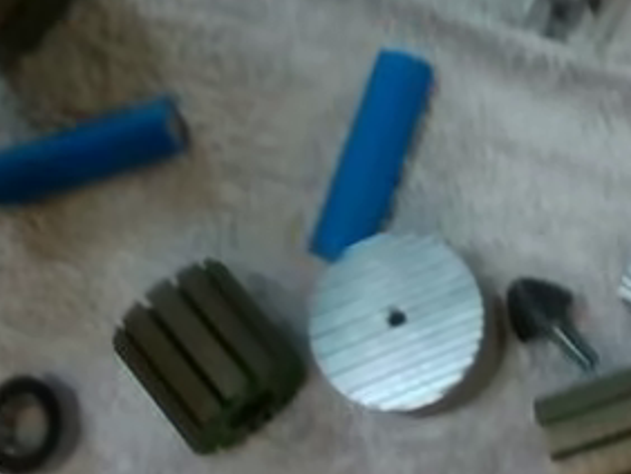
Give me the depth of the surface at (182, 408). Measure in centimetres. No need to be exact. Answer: 38 cm
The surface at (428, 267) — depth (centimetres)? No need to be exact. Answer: 37 cm
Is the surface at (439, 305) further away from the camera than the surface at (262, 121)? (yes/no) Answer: No
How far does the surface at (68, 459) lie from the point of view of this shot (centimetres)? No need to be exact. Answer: 42 cm
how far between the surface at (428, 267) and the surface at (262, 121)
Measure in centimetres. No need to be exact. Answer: 8 cm
